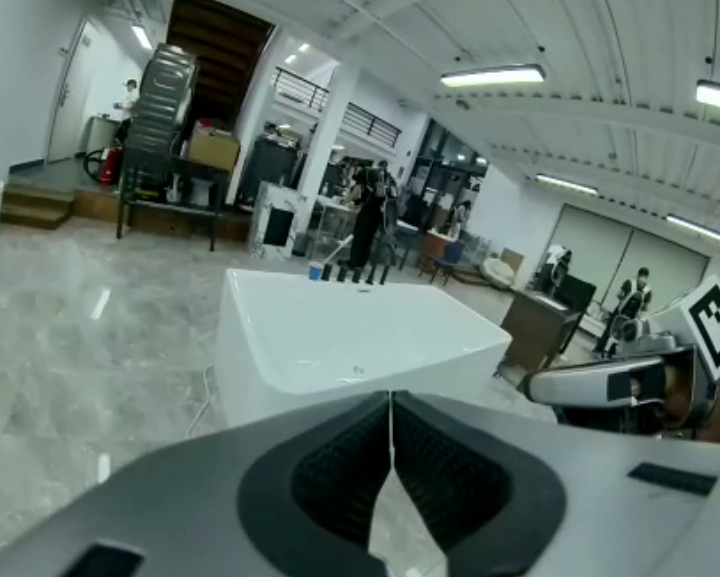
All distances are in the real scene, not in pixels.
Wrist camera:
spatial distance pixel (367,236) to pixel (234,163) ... 180 centimeters
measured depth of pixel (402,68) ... 289 centimeters
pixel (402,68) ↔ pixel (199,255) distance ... 343 centimeters
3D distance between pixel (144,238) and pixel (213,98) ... 260 centimeters
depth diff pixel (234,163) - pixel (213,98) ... -57 centimeters
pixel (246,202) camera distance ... 320 centimeters
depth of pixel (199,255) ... 241 centimeters
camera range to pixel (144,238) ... 228 centimeters
